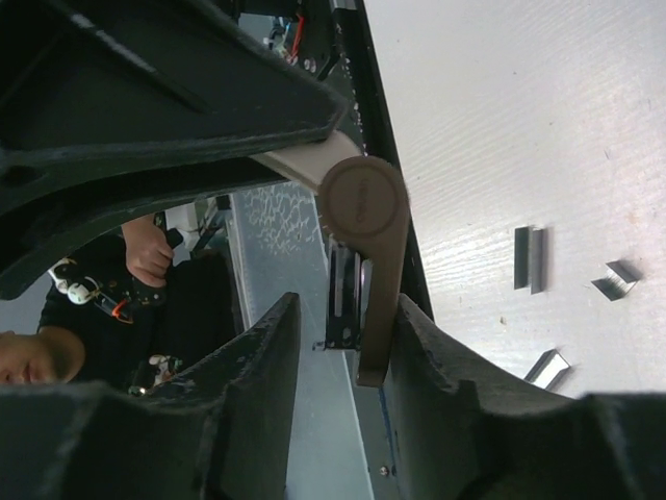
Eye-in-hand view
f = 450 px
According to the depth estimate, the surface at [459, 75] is 277 millimeters from the camera.
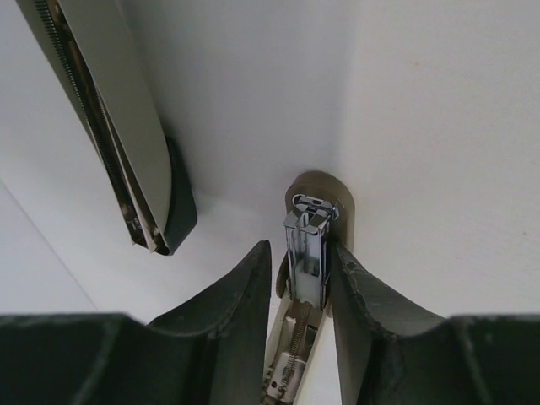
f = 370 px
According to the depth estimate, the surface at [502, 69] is 83 millimeters from the camera.
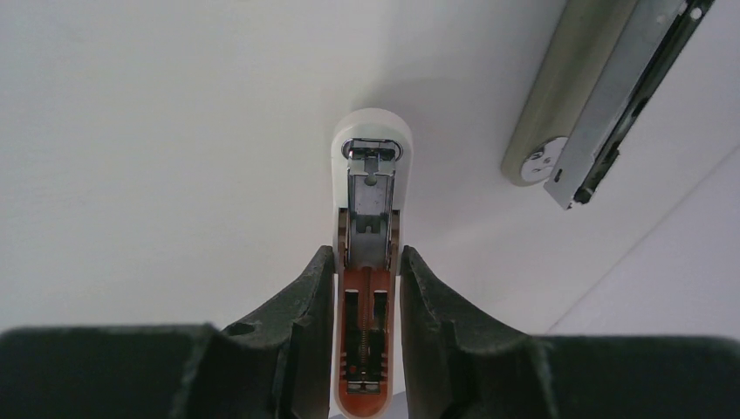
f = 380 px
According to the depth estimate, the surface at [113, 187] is 126 millimeters from the camera.
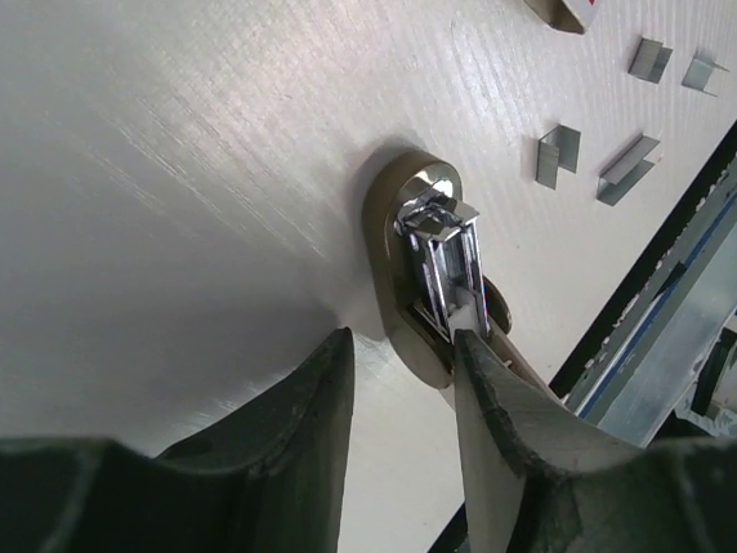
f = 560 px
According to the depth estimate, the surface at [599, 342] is 342 millimeters from the camera.
